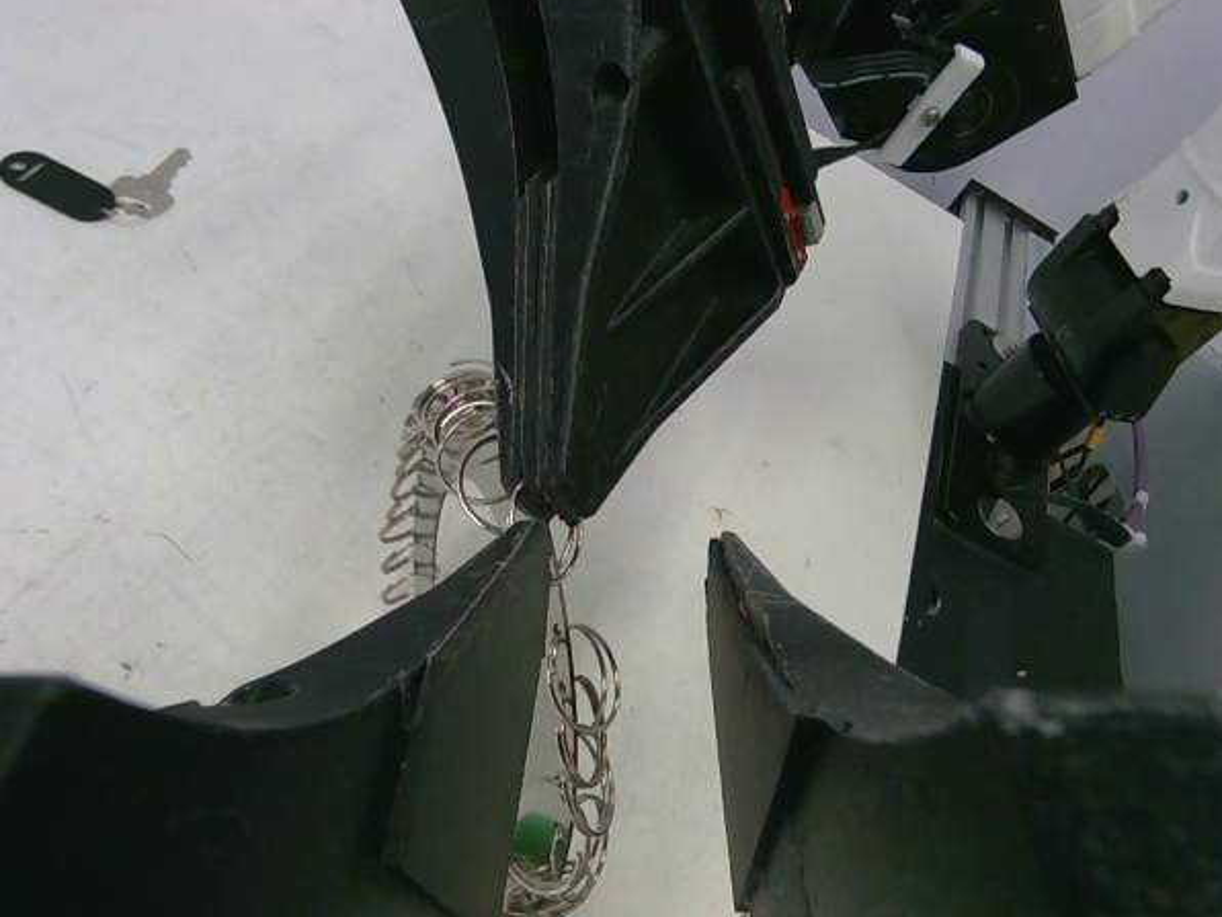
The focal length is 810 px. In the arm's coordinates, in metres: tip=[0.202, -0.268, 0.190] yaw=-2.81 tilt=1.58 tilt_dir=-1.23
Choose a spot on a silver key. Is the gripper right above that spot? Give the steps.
Silver key: pixel (144, 195)
Where the gripper would land: (457, 806)
Offset right in the image ~ -0.191 m
Offset up in the image ~ 0.243 m
Image right, in the arm's axes = (cos(yaw), sin(yaw)) = (cos(-2.81), sin(-2.81)) = (-0.946, -0.326)
Image up, in the arm's axes = (-sin(yaw), cos(yaw)) = (0.326, -0.946)
Move = offset right * image right + offset up * image up = -0.191 * (-0.946, -0.326) + 0.243 * (0.326, -0.946) = (0.260, -0.168) m
Goal = tip + move = (0.202, -0.268) + (0.260, -0.168) = (0.462, -0.436) m
Length of the move = sqrt(0.260**2 + (-0.168)**2) = 0.310 m
Lined up (within 0.02 m)? 0.310 >= 0.02, so no
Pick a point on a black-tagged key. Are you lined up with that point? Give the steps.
Black-tagged key: pixel (33, 175)
Where the gripper would land: (457, 806)
Offset right in the image ~ -0.231 m
Offset up in the image ~ 0.232 m
Image right, in the arm's axes = (cos(yaw), sin(yaw)) = (cos(-2.81), sin(-2.81)) = (-0.946, -0.326)
Image up, in the arm's axes = (-sin(yaw), cos(yaw)) = (0.326, -0.946)
Move = offset right * image right + offset up * image up = -0.231 * (-0.946, -0.326) + 0.232 * (0.326, -0.946) = (0.294, -0.144) m
Goal = tip + move = (0.202, -0.268) + (0.294, -0.144) = (0.496, -0.412) m
Length of the move = sqrt(0.294**2 + (-0.144)**2) = 0.327 m
Lined up (within 0.02 m)? 0.327 >= 0.02, so no
